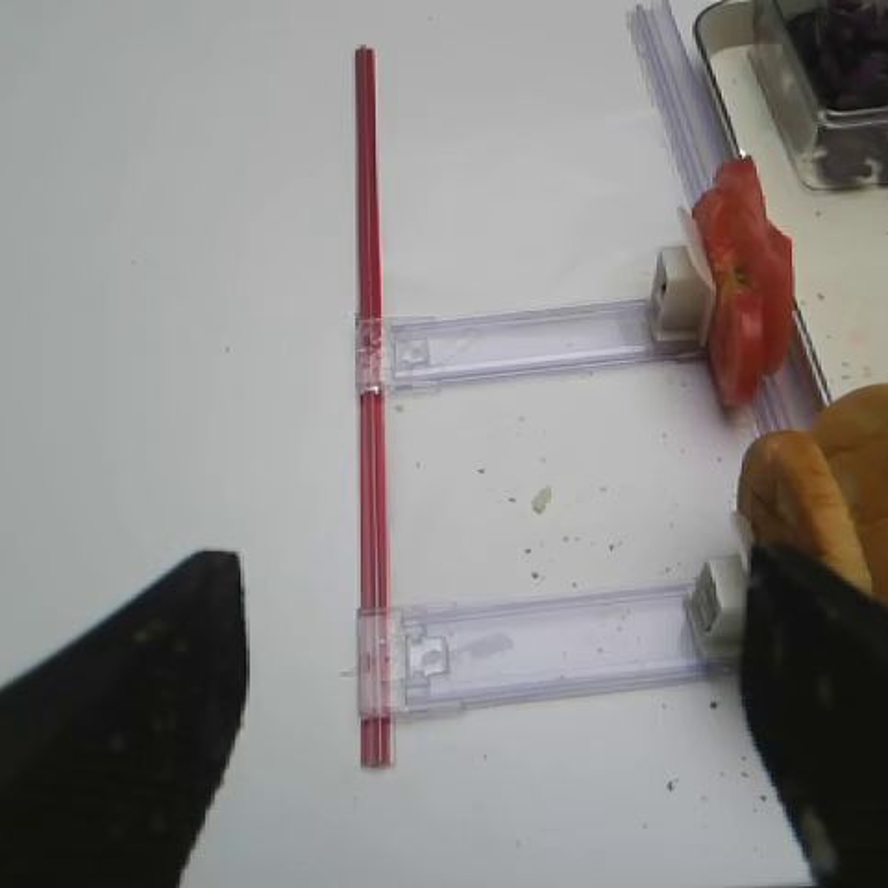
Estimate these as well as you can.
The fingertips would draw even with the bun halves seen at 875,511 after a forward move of 15 centimetres.
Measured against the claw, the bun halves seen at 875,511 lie right.
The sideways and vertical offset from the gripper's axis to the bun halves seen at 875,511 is 12 centimetres right and 7 centimetres down.
